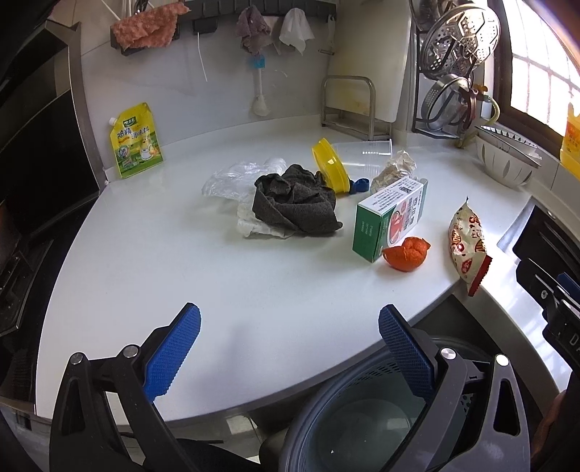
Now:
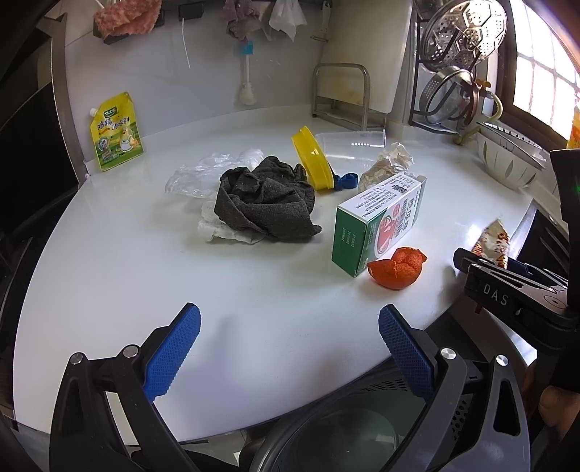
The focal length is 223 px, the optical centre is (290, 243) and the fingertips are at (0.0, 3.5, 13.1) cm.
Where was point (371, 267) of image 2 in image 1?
[386, 252]
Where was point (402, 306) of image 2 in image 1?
[411, 286]
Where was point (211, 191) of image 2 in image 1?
[247, 194]
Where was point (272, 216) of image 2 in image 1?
[304, 214]
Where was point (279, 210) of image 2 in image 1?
[309, 208]
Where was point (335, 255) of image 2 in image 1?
[355, 245]
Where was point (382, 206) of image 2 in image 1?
[392, 203]
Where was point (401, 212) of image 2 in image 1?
[407, 209]
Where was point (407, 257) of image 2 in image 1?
[414, 244]
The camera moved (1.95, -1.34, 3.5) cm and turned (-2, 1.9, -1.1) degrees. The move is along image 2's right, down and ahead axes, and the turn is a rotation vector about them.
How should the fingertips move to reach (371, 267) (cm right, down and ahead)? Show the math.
Match in image 1: (386, 252)
Lens distortion: small
With the camera's turn undone = (386, 252) rotated by (2, -1.9, 1.1) degrees = (377, 246)
Parallax in y = 246 - 267 = -21 px
Pixels from centre = 246 - 243 = 3 px
Depth = (focal length × move down - pixels from centre × move ahead) / parallax = (223 × (-1.34) - 3 × 3.5) / (-21) = (-298.82 - 10.5) / (-21) = -309.32 / (-21) = 14.7 cm
Right of the camera ≈ 5.7 cm
Down from the camera ≈ 1.7 cm
From the fingertips = (right, down, depth) - fingertips = (5.7, 1.7, 14.7) - (0.0, 3.5, 13.1) = (5.7, -1.8, 1.6) cm
Would the fingertips close on that exact spot? no
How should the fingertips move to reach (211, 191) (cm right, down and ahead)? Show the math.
Match in image 1: (247, 194)
Lens distortion: too large to triangulate
Estimated depth ≈ 18.8 cm
Right of the camera ≈ -7.1 cm
Down from the camera ≈ -4.6 cm
From the fingertips = (right, down, depth) - fingertips = (-7.1, -4.6, 18.8) - (0.0, 3.5, 13.1) = (-7.1, -8.1, 5.7) cm
Would the fingertips close on that exact spot? no
